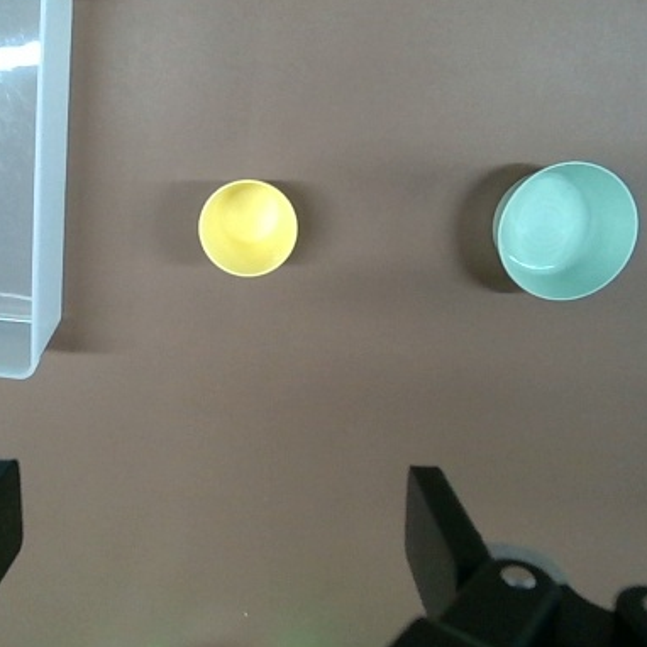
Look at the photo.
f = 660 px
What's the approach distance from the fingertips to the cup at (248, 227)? about 435 mm
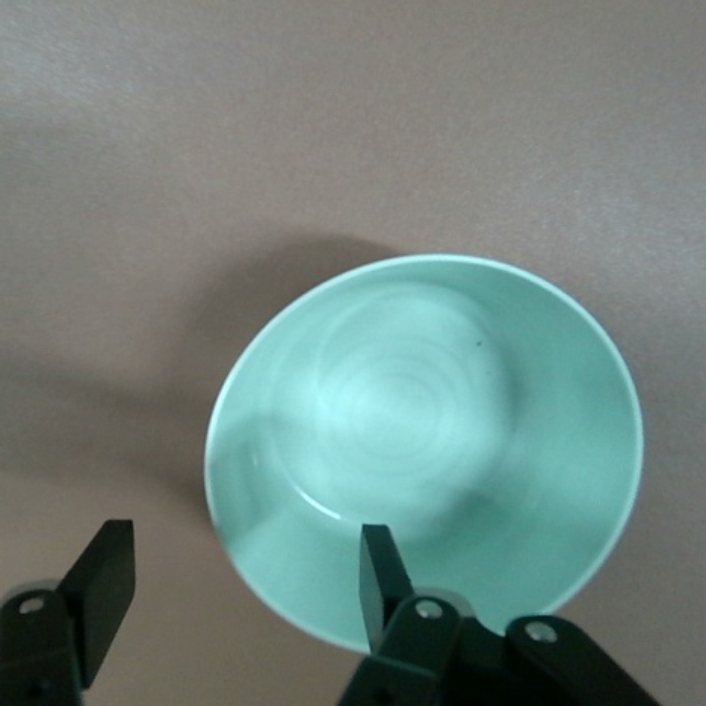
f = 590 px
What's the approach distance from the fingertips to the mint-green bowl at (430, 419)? about 43 mm
